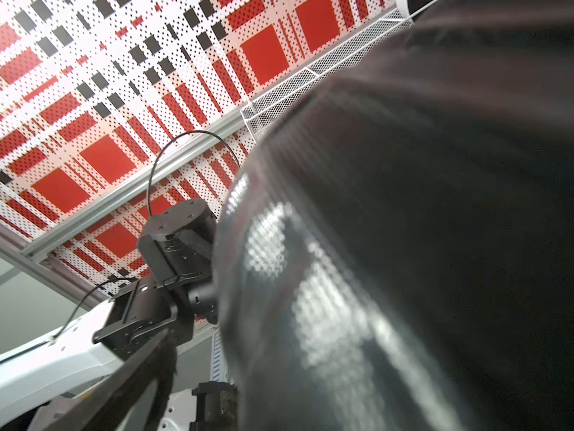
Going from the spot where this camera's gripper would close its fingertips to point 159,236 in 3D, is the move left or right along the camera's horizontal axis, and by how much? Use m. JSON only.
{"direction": "left", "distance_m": 0.120}

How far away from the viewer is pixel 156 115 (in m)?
0.49

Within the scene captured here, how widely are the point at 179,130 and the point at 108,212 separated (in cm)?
23.1

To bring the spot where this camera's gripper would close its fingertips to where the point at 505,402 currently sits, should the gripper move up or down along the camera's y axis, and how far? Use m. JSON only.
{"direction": "up", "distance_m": 0.020}

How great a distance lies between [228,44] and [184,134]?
0.18 meters

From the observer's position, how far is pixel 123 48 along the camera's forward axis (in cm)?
42.3

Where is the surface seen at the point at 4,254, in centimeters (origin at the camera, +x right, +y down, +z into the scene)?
(-59.2, 7.6, 50.7)

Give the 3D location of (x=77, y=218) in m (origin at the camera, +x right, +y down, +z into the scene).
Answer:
(-0.456, 0.006, 0.526)

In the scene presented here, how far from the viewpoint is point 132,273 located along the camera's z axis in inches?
25.51

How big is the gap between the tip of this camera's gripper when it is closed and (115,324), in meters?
0.24

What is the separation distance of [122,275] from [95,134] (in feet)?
1.13

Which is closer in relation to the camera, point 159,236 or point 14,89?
point 159,236

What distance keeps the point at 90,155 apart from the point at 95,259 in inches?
10.06

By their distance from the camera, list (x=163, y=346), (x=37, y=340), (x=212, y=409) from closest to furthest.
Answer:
(x=163, y=346)
(x=37, y=340)
(x=212, y=409)

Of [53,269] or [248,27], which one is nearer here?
[248,27]

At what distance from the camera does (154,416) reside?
8.6 centimetres

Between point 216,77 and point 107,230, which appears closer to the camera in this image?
point 216,77

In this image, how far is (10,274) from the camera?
0.64 meters

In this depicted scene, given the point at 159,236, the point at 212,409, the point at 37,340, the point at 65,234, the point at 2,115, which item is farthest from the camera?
the point at 65,234

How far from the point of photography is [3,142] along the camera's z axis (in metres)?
0.45

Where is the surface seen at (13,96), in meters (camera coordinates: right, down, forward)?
(-0.476, -0.193, 0.417)

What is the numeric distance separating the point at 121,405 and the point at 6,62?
603 mm

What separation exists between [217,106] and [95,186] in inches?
12.28

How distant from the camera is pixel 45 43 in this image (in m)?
0.40

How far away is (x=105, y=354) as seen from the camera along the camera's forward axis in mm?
250

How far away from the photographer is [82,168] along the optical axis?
1.639ft

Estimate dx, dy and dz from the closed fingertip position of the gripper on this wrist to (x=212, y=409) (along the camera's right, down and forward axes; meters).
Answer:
(-0.120, 0.242, 0.297)
